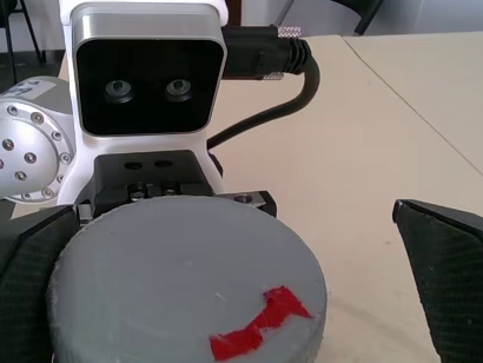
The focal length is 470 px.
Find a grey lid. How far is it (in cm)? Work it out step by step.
Position in the image: (167, 274)
Opposite edges: (50, 312), (325, 312)
Size in the image = 325 - 50 = 275 px
True size ~ 4.3 cm
Depth = focal length * true size / size in the image = 470 * 4.3 / 275 = 7.3 cm
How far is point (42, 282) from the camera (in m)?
0.077
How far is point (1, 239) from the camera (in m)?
0.071
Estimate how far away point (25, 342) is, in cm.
6.9
